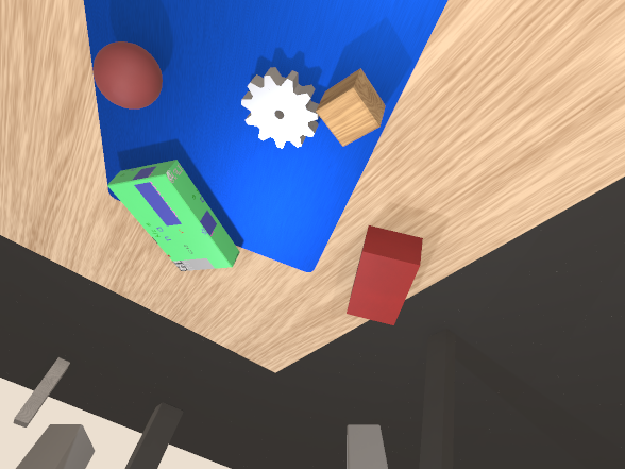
The z-distance from the camera to the box at (175,216) is 357 mm.
The forward offset of the cube at (351,109) from the gripper's fingertips along the tool axis is 176 mm.
To be level with the gear at (281,107), the gripper must still advance 204 mm.
The forward offset of the block at (384,274) from the gripper's fingertips along the tool axis is 209 mm.
Lining my fingers up with the ball at (128,74) takes a sideways move of 91 mm left.
The forward distance from the fingertips along the approach axis to the ball at (128,74) is 193 mm.
